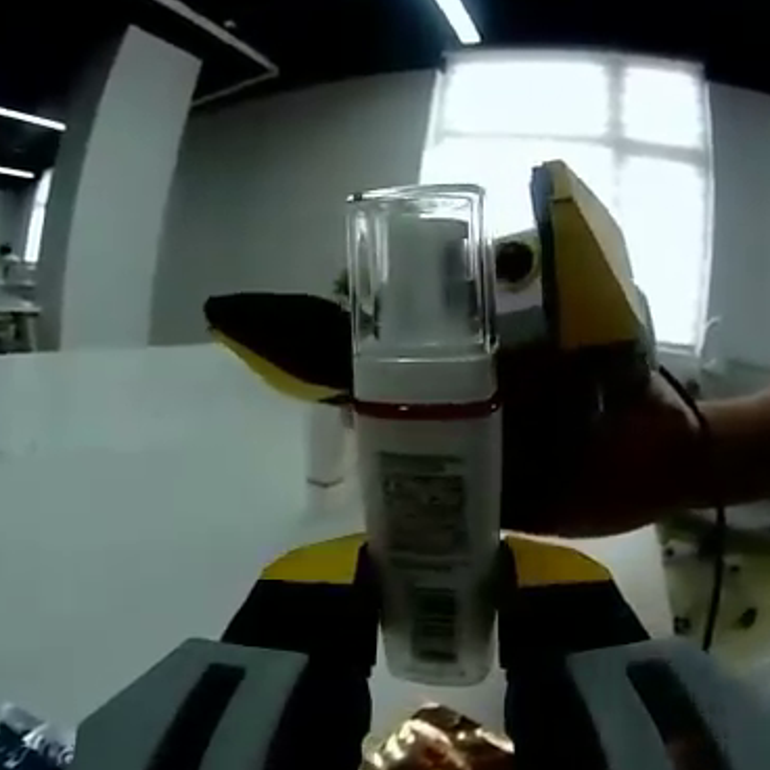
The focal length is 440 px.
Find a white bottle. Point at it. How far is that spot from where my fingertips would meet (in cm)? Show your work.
Where the fingertips would meet: at (419, 508), depth ≈ 12.4 cm
White bottle: at (419, 258), depth ≈ 8.0 cm
Ahead = object depth - fingertip depth = 8.0 - 12.4 = -4.4 cm
Right of the fingertips ≈ 0.1 cm
Down from the fingertips ≈ -6.5 cm
Total distance = √(ahead² + right² + down²) = √((-4.4)² + 0.1² + (-6.5)²) = 7.8 cm
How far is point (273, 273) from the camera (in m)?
2.891
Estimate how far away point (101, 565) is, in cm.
20.7
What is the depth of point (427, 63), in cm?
252.1
